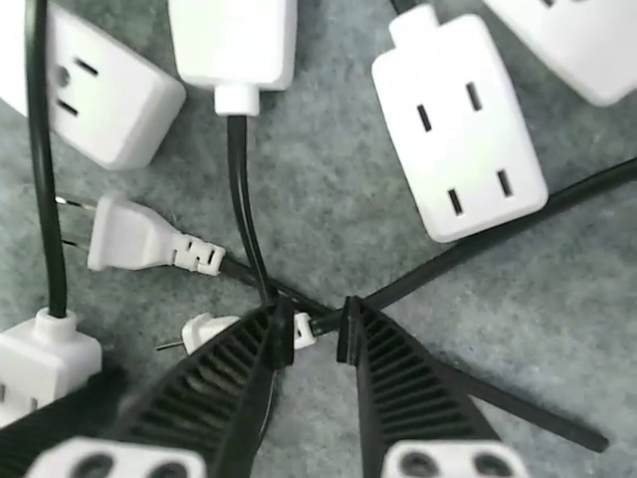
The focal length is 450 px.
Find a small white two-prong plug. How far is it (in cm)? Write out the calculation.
Location: (131, 238)
Endpoints: (139, 269), (142, 205)
Apparent size = √((142 - 139)² + (269 - 205)²) = 64 px
Real size ≈ 2.2 cm
Distance from the camera = focal length × real size / apparent size = 450 × 2.2 / 64 = 15.5 cm
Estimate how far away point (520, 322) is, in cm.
14.3
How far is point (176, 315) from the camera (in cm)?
16.6
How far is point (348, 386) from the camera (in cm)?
15.8
